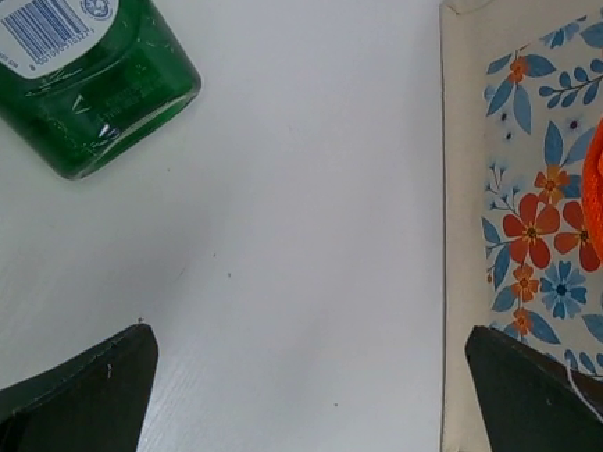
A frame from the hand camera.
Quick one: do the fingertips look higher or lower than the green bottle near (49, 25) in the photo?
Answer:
lower
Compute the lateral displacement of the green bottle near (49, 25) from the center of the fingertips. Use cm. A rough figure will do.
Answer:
left by 11 cm
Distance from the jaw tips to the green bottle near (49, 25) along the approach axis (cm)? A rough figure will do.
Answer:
approximately 14 cm
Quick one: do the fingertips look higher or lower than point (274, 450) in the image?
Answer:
higher
